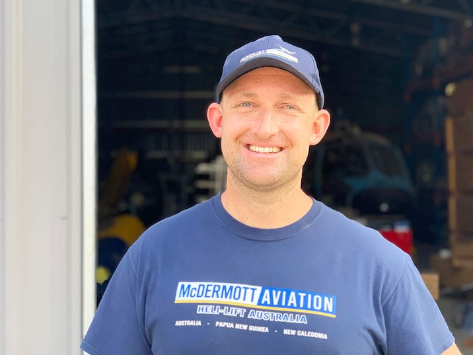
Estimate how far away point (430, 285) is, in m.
3.193
